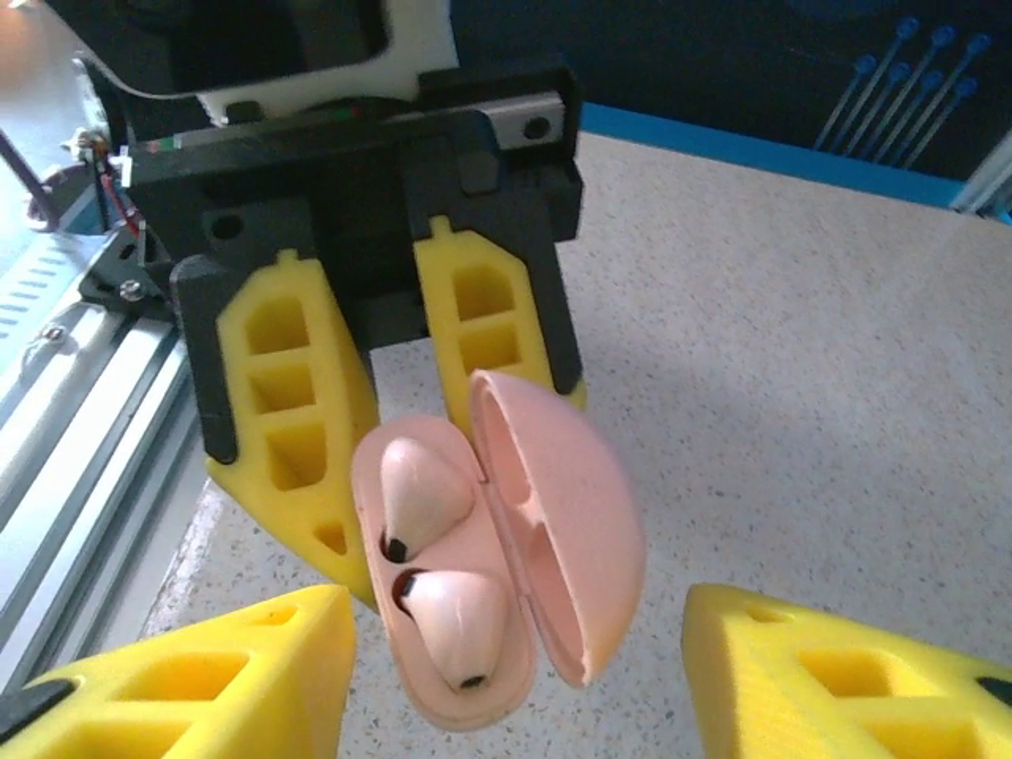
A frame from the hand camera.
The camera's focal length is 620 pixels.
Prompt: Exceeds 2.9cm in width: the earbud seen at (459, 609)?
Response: nope

